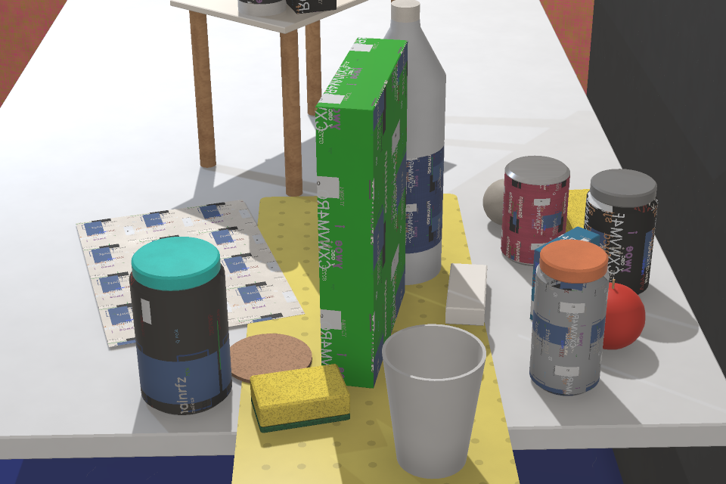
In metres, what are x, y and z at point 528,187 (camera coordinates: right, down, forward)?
(0.185, -0.061, 1.405)

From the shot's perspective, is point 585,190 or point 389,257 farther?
point 585,190

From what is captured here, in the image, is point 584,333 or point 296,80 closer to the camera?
point 584,333

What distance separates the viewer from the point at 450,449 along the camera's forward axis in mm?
1092

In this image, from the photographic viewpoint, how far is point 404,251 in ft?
4.471

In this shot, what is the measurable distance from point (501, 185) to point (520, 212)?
101 millimetres

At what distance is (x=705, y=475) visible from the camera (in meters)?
1.975

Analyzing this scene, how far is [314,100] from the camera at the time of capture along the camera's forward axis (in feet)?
6.053

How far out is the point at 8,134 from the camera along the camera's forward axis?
1806mm

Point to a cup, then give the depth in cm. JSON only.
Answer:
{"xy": [432, 404], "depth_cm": 105.8}

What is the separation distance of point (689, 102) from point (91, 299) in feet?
3.569

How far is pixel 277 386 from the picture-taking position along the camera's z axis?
1.184 m

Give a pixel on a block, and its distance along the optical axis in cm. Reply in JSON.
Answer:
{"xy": [466, 294], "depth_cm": 135.0}

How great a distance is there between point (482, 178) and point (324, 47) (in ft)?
1.882

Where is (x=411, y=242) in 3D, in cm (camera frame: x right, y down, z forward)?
(5.4, 0.0, 138.6)

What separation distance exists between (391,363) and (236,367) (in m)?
0.215

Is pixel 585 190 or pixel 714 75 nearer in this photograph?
pixel 585 190

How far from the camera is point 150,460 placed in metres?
2.637

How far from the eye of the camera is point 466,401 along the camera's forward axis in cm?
106.9
